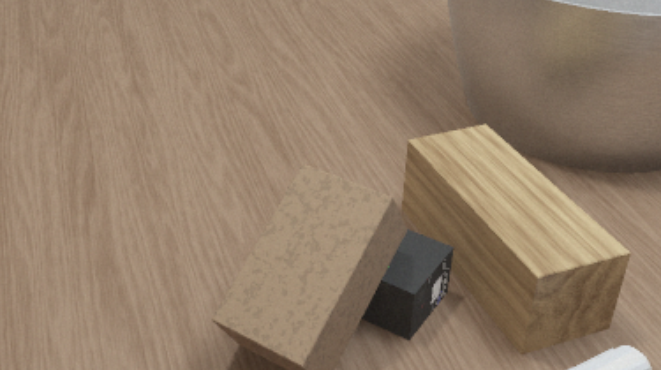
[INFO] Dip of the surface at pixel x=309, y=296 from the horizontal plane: 31 deg
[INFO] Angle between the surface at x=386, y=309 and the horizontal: 90 deg
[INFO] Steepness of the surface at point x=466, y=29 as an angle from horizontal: 77 deg
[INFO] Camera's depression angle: 35 deg
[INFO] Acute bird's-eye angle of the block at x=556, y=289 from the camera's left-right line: 67 deg
